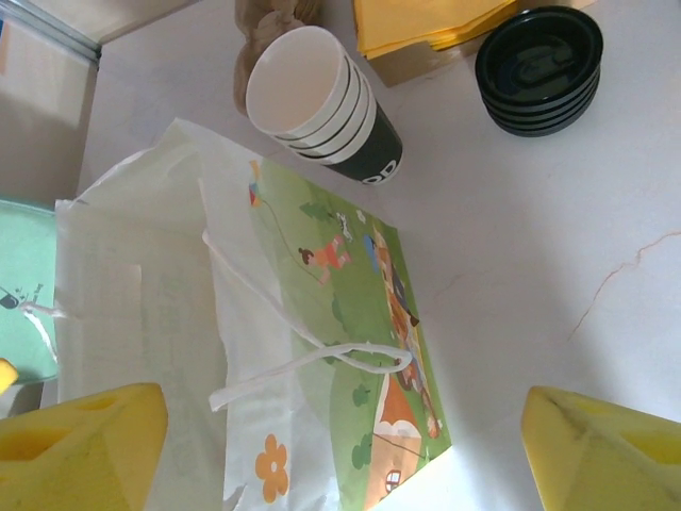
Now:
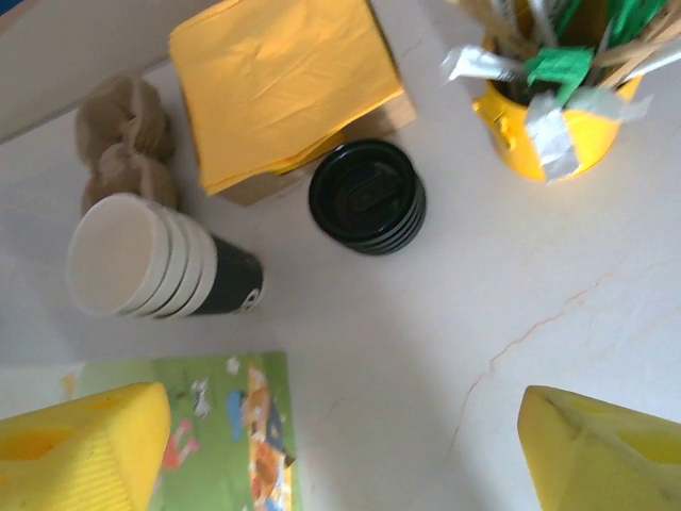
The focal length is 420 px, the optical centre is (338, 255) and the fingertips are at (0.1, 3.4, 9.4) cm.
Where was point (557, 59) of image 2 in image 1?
out of view
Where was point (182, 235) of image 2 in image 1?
[357, 78]
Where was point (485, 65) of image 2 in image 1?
out of view
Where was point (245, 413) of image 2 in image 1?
[377, 257]
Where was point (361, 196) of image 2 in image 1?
[530, 68]
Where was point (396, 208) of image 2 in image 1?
[567, 80]
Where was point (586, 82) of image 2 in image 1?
out of view
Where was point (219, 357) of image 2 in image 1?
[351, 205]
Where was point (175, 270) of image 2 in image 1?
[346, 108]
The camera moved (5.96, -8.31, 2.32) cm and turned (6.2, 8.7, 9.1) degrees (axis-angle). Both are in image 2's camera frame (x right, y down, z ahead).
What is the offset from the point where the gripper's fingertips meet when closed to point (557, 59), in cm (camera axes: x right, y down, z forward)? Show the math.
Match in image 1: out of view, so can't triangulate
Estimated depth ≈ 16.0 cm
Right of the camera ≈ 8.5 cm
Down from the camera ≈ -7.6 cm
Offset = (right, down, depth) − fingertips = (8.5, -7.6, 16.0) − (0.1, 3.4, 9.4) = (8.4, -11.0, 6.6) cm
Would closing now pinch that exact spot? no
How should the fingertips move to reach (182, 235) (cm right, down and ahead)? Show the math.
Match in image 1: (357, 78)
Lens distortion: small
Without the rotation = (357, 78) rotated by (-6.2, -8.7, -9.1) degrees = (270, 132)
Parallax in y = 132 − 235 = -103 px
Pixels from centre = 132 − 255 = -123 px
Depth = (focal length × move down − pixels from centre × move ahead) / parallax = (420 × (-8.31) − (-123) × 2.32) / (-103) = (-3490.2 − (-285.36)) / (-103) = -3204.84 / (-103) = 31.1 cm
Right of the camera = (x − centre x) × depth / focal length = (182 − 338) × 31.1 / 420 = -11.6 cm
Down from the camera = (y − centre y) × depth / focal length = (235 − 255) × 31.1 / 420 = -1.5 cm
Offset = (right, down, depth) − fingertips = (-11.6, -1.5, 31.1) − (0.1, 3.4, 9.4) = (-11.7, -4.9, 21.7) cm
Would closing now pinch that exact spot? no
